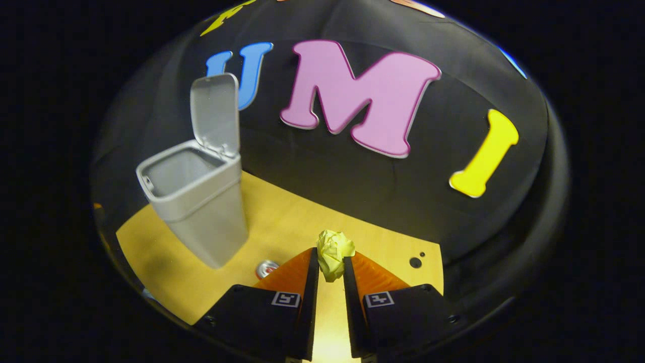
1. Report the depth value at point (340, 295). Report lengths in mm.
310 millimeters
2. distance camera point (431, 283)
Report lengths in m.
0.347 meters
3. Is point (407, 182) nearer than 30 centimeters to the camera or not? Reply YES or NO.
NO
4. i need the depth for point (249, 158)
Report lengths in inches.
22.1 inches
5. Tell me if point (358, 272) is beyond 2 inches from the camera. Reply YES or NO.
YES
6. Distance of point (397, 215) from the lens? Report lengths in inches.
19.2 inches
